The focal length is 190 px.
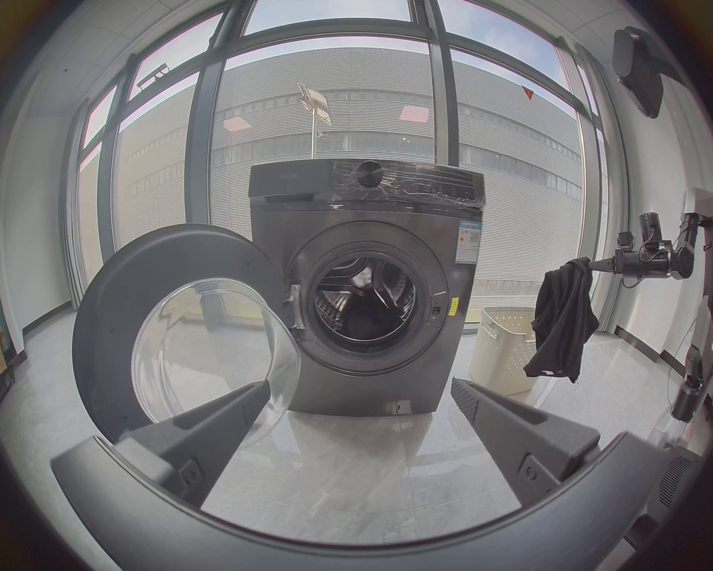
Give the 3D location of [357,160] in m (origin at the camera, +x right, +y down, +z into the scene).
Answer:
(0.004, -0.283, 0.393)

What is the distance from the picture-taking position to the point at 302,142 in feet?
3.029

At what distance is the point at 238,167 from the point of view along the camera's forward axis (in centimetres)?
96.0

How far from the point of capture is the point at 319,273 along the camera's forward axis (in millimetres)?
479

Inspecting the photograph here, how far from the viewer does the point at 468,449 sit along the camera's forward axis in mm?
486

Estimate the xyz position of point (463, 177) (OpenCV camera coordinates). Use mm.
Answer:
(261, -260, 392)

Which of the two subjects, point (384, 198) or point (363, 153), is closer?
point (384, 198)

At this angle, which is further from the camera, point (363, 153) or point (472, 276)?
point (363, 153)

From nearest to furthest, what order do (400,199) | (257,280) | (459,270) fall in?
(257,280) → (400,199) → (459,270)

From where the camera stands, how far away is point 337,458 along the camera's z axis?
49.5 centimetres

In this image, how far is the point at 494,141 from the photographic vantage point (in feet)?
2.835

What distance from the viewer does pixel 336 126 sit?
34.72 inches

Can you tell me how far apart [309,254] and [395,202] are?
23.9cm

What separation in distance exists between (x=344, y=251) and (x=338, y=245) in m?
0.021

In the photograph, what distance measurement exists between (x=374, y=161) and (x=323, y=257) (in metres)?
0.255

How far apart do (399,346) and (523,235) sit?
125.7 cm

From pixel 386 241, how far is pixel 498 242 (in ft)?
3.536

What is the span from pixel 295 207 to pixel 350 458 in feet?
2.488

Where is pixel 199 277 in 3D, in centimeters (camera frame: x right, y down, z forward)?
(-23.7, -1.1, 24.3)

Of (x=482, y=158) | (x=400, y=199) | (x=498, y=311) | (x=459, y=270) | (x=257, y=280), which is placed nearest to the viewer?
(x=257, y=280)

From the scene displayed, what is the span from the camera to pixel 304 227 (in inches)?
17.27

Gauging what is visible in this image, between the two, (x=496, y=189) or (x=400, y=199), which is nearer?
(x=400, y=199)

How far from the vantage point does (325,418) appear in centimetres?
64.4
